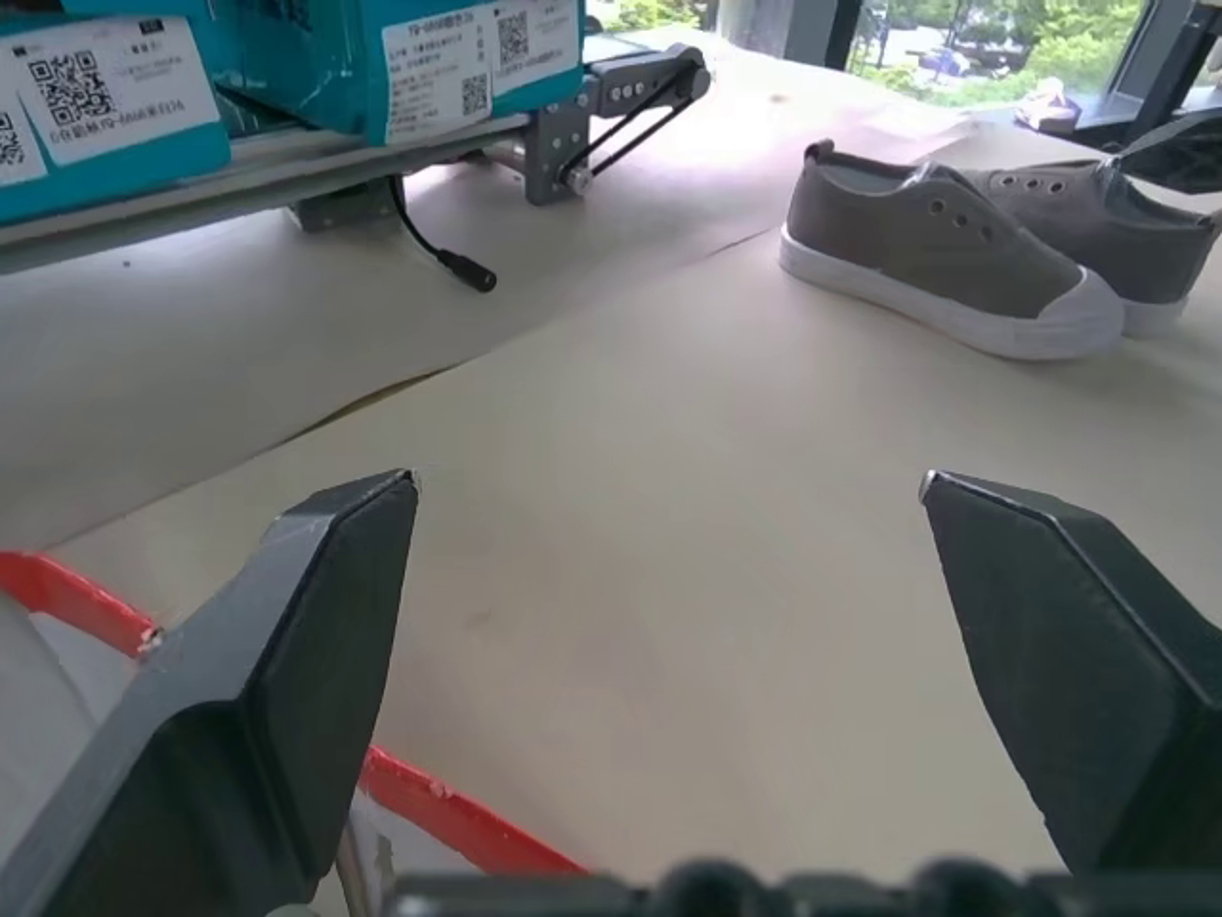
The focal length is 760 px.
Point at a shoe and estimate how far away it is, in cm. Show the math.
Location: (909, 239)
Edge pixels: (794, 192), (1121, 321)
Size in pixels = sqrt((1121 - 794)^2 + (321 - 192)^2) = 352 px
Actual size ≈ 16.6 cm
Distance = focal length * actual size / size in pixels = 760 * 16.6 / 352 = 35.8 cm
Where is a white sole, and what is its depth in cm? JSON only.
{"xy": [1079, 323], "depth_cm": 33.9}
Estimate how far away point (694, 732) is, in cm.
20.1
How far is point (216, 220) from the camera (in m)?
0.332
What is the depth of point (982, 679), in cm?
9.0
